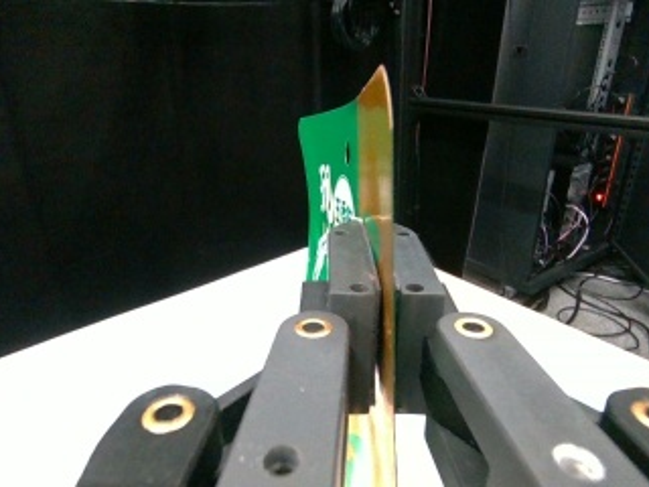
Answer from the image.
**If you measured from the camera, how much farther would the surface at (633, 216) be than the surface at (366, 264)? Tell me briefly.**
About 1.600 metres further away.

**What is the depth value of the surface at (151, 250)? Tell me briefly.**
Somewhere near 1.110 metres.

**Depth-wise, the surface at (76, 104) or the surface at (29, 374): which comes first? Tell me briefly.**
The surface at (29, 374) is closer.

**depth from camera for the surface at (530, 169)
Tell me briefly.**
1.446 metres, roughly.

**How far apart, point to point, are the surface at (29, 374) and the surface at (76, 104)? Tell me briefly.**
Estimated: 0.719 metres.

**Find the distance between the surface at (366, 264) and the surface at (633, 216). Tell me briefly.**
The distance is about 2.002 metres.

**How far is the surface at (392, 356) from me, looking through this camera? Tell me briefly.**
0.080 metres from the camera.

